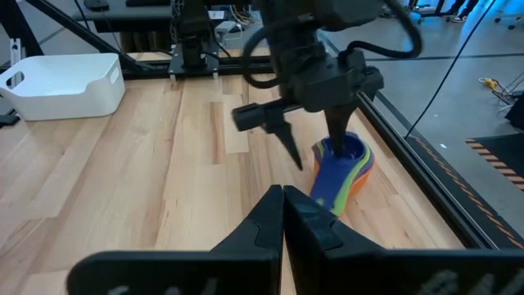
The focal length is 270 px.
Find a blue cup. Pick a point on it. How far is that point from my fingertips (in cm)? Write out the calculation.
Where the fingertips would meet: pixel (285, 194), depth ~ 10.9 cm
Blue cup: pixel (341, 170), depth ~ 33.3 cm
Forward = object depth - fingertip depth = 33.3 - 10.9 = 22.4 cm
Right of the fingertips ~ 9.2 cm
Down from the fingertips ~ 0.8 cm
Straight-line distance = sqrt(forward**2 + right**2 + down**2) = sqrt(22.4**2 + 9.2**2 + 0.8**2) = 24.2 cm
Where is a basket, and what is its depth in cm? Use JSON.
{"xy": [62, 82], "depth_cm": 57.9}
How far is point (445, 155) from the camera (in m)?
1.73
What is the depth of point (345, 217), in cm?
36.4
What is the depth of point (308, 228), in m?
0.07
